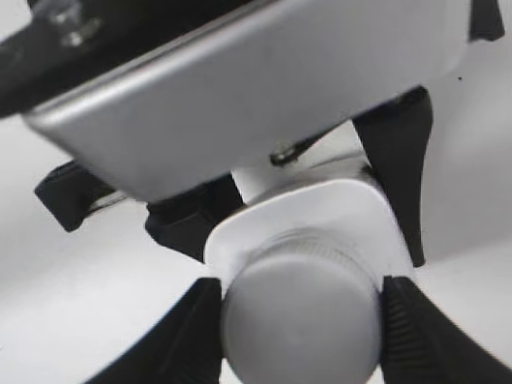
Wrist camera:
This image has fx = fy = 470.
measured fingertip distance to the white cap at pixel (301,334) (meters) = 0.021
